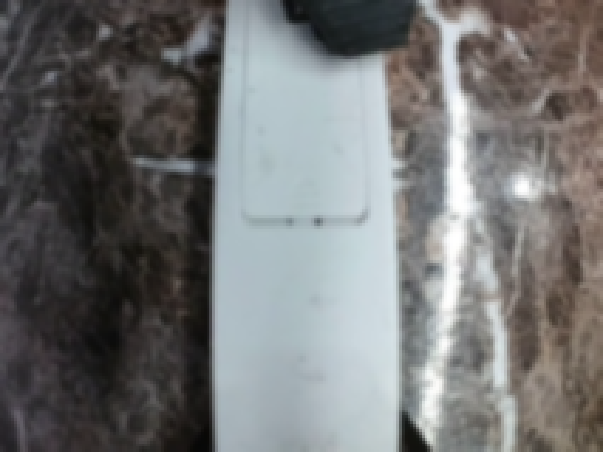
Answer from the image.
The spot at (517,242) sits 4.1 inches from the camera.
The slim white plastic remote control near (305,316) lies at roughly 3.0 inches from the camera.
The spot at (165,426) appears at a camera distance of 3.9 inches.
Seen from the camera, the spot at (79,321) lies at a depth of 3.9 inches.
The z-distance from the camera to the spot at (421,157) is 4.2 inches.
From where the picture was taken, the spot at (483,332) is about 4.0 inches away.
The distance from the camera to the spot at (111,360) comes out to 3.9 inches.
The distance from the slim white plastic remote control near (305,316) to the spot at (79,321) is 2.5 inches.
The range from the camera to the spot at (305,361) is 3.0 inches.
